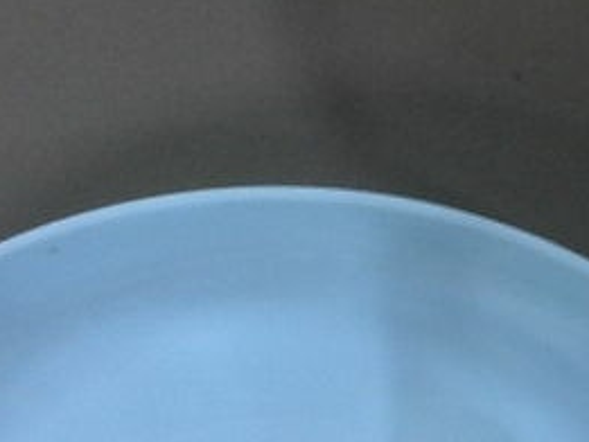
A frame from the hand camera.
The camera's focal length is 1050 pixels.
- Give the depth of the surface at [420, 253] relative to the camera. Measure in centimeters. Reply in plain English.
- The depth is 14.8 cm.
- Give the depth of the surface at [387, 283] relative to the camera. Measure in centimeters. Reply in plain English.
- The depth is 15.3 cm.
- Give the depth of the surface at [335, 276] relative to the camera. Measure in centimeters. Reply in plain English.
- The depth is 15.3 cm.
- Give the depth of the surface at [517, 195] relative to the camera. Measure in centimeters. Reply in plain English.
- The depth is 15.9 cm.
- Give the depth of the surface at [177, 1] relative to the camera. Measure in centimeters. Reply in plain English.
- The depth is 16.0 cm.
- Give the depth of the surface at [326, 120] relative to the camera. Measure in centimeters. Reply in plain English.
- The depth is 16.0 cm.
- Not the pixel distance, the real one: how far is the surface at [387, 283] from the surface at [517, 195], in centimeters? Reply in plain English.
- Roughly 2.5 cm.
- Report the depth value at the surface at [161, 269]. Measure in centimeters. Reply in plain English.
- The camera is 15.2 cm from the surface at [161, 269].
